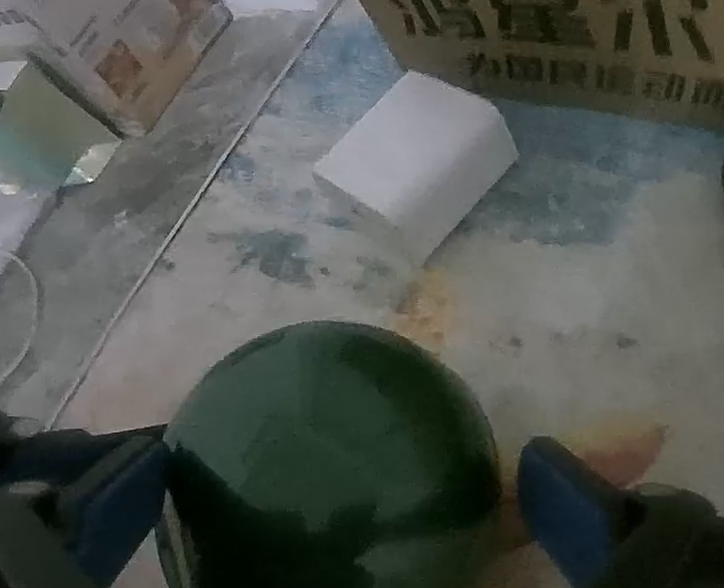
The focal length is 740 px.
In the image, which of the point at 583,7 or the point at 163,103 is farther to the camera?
the point at 163,103

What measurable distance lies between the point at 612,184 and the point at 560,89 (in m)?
0.037

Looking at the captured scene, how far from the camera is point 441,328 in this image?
8.38 inches

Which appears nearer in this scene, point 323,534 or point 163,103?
point 323,534

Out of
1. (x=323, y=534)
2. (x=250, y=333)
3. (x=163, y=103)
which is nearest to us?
(x=323, y=534)

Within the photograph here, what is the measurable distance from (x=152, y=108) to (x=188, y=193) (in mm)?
246

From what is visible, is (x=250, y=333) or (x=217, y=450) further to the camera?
(x=250, y=333)

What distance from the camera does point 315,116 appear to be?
0.946ft

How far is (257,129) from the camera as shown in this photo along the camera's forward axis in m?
0.300

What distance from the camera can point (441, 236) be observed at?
0.728 ft

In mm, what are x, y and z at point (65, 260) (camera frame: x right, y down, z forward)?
(-485, -54, 1159)

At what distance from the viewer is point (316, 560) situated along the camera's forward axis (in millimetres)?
114

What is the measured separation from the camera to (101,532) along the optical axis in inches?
4.08

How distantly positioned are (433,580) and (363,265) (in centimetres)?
13.4

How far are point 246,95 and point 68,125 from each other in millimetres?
320

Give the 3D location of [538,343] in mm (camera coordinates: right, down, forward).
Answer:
(47, 13, 197)

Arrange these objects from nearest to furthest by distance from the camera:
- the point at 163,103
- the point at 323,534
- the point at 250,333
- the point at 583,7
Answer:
the point at 323,534 → the point at 583,7 → the point at 250,333 → the point at 163,103

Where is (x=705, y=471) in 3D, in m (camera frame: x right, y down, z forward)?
(0.081, 0.042, 0.159)

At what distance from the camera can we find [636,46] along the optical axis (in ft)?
0.625

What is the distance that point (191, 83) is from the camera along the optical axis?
1.264 m

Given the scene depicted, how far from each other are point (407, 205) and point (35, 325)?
105.1cm

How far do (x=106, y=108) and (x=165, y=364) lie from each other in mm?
1089

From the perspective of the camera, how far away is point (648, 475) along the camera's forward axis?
0.165m
